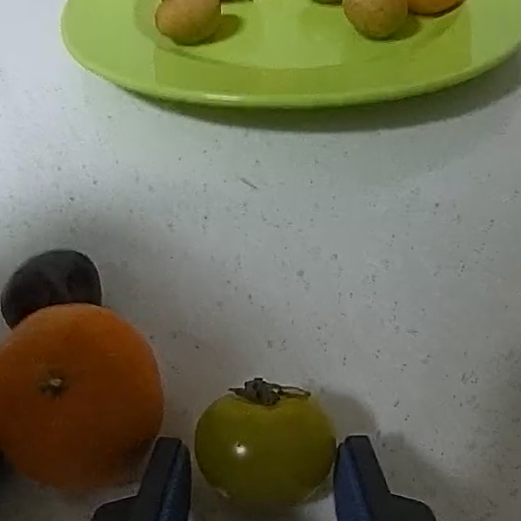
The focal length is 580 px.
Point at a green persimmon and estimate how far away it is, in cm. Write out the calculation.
Position in the image: (265, 443)
Edges: (249, 508), (279, 384)
Size in pixels = √((279 - 249)² + (508 - 384)²) = 128 px
Real size ≈ 2.6 cm
Depth = focal length · real size / size in pixels = 580 · 2.6 / 128 = 11.8 cm
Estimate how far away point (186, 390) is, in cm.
14.3
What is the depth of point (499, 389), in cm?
13.5
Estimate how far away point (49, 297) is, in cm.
13.7
